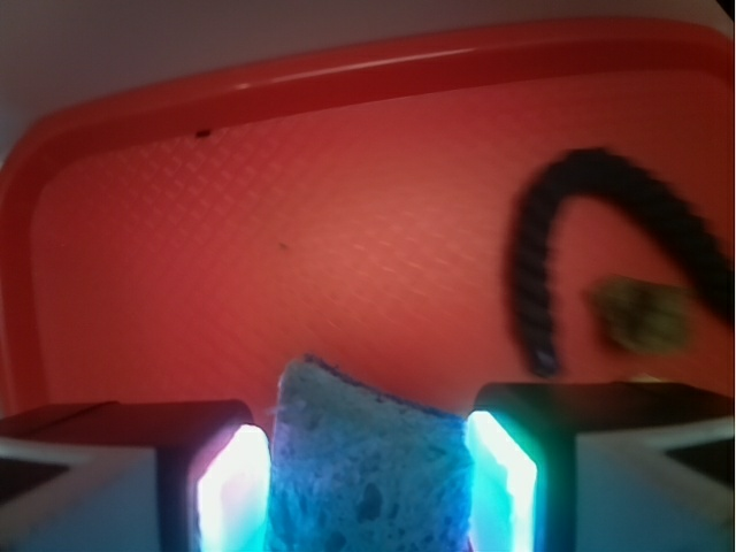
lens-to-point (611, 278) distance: 166 millimeters
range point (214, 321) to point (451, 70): 157 millimeters
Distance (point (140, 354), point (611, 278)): 220 millimeters
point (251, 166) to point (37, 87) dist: 130 millimeters
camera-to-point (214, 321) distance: 174 millimeters
